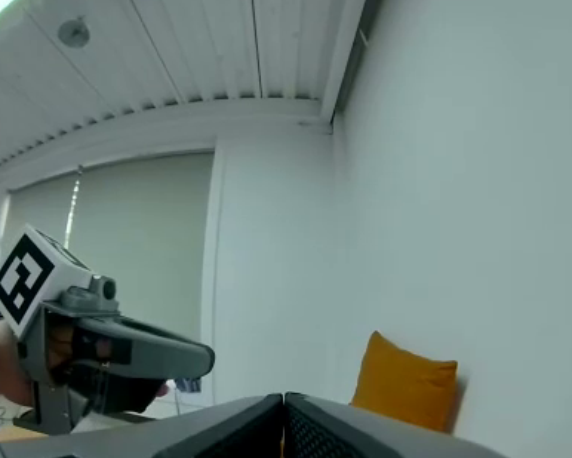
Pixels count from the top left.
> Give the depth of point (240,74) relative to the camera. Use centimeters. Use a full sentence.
In this image, the depth of point (240,74) is roughly 192.1 cm.
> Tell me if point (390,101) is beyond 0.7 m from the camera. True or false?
True
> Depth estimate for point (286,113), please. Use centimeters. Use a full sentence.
The estimated depth of point (286,113) from the camera is 215.9 cm.
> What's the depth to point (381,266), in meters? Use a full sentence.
The range from the camera to point (381,266) is 1.014 m.
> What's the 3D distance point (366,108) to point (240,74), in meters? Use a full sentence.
Measured point to point, point (366,108) and point (240,74) are 1.202 m apart.
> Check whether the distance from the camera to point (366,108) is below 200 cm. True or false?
True
